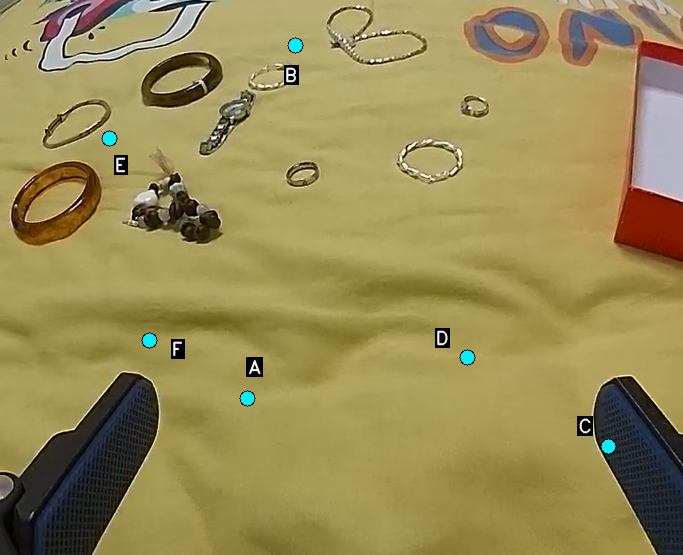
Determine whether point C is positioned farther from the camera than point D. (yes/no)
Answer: No.
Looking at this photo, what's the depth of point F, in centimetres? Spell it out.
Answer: Twenty-five centimetres.
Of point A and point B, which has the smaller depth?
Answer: Point A.
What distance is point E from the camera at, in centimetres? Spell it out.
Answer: Thirty-eight centimetres.
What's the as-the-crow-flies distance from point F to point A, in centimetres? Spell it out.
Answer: Seven centimetres.
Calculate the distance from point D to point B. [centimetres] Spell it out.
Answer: Thirty-four centimetres.
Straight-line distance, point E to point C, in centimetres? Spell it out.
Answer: Forty centimetres.
